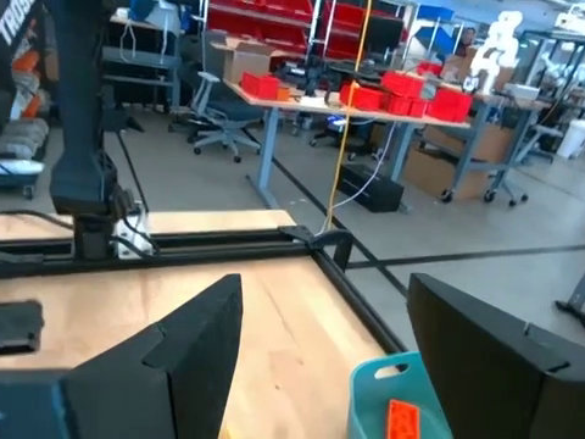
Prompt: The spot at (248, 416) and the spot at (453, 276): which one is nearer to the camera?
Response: the spot at (248, 416)

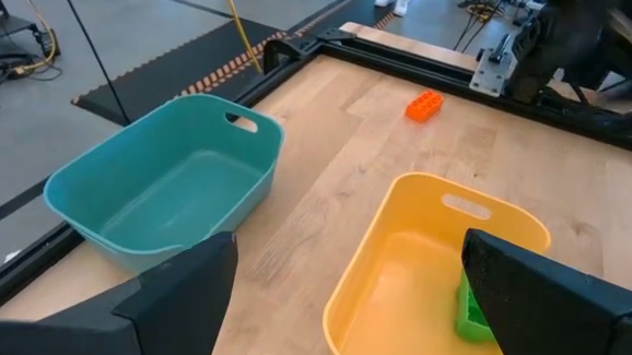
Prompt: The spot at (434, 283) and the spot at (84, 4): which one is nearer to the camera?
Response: the spot at (434, 283)

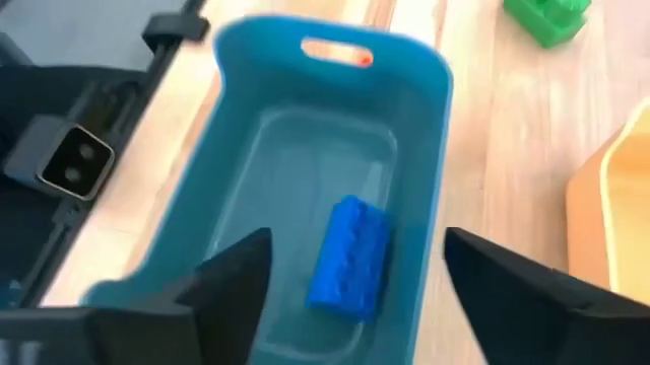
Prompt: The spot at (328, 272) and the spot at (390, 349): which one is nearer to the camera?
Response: the spot at (390, 349)

